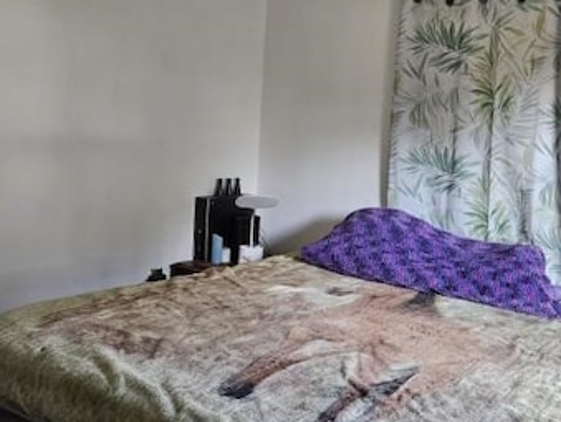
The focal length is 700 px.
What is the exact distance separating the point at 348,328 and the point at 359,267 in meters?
0.80

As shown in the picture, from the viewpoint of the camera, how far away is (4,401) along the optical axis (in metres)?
2.10

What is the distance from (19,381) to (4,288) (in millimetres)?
1093

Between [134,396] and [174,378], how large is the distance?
0.15 metres

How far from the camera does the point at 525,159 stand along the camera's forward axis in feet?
10.4

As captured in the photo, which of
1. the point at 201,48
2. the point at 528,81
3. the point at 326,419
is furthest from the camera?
the point at 201,48

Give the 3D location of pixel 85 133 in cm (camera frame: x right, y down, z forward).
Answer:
(-87, -34, 328)

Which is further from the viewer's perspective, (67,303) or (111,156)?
(111,156)

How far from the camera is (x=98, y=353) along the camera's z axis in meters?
2.05

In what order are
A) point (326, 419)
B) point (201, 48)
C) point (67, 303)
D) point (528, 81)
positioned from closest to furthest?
point (326, 419) < point (67, 303) < point (528, 81) < point (201, 48)

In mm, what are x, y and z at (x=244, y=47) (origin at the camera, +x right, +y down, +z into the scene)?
(-196, -904, 4017)

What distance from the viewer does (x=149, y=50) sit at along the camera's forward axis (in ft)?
11.5

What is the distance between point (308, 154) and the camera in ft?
13.0

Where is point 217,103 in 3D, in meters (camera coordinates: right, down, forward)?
(-0.34, -0.58, 3.91)

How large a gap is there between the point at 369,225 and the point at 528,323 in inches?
38.5

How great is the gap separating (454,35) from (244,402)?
225 cm

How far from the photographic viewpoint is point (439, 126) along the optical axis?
11.3 feet

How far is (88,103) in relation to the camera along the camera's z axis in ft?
10.7

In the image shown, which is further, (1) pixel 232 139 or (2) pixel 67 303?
(1) pixel 232 139

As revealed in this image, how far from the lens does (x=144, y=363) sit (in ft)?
6.68

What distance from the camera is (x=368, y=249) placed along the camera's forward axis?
129 inches

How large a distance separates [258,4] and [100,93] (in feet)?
3.95

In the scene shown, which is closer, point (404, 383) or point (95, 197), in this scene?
point (404, 383)
